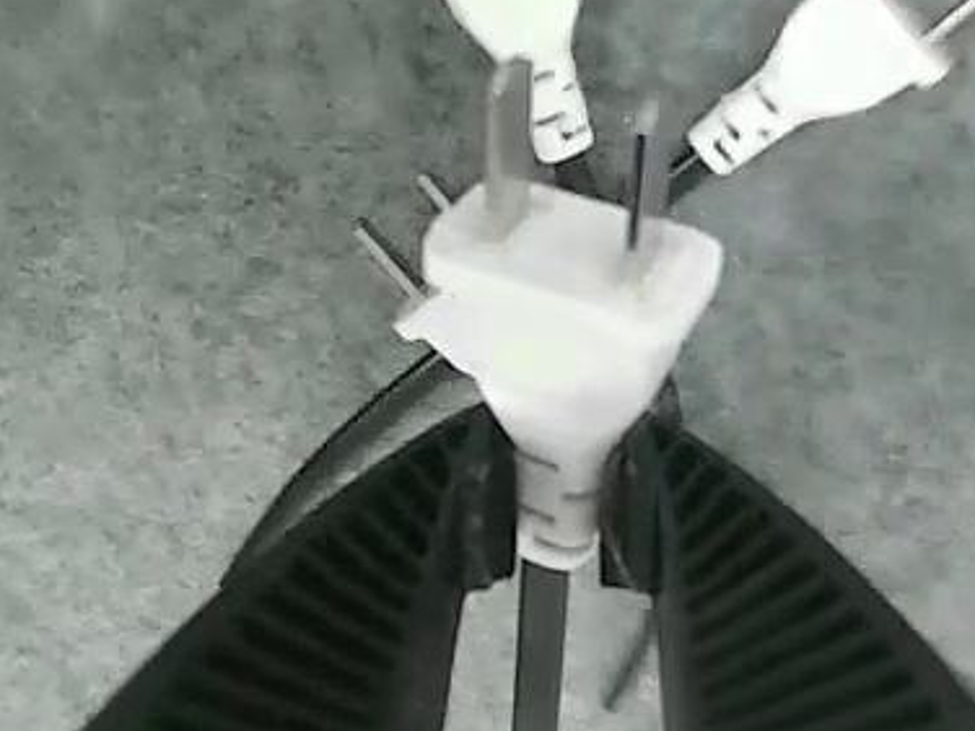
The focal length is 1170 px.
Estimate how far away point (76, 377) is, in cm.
20.4
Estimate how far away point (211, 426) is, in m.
0.210
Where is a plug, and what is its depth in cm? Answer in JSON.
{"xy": [851, 50], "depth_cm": 18.0}
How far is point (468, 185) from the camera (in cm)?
19.3
